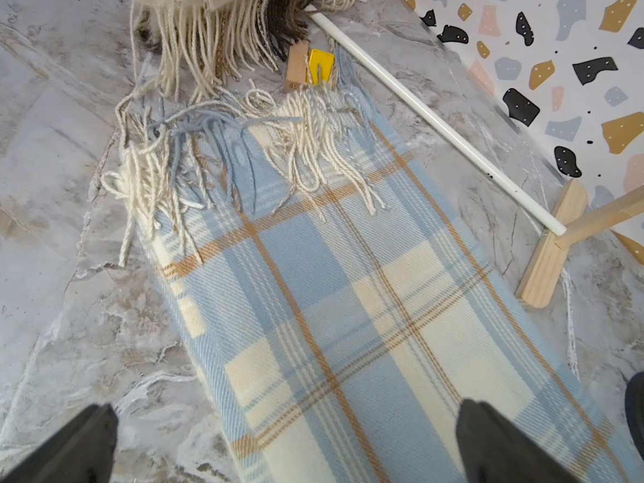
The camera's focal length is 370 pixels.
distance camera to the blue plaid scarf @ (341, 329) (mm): 332
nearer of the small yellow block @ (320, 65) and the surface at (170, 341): surface at (170, 341)
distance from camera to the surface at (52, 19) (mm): 371
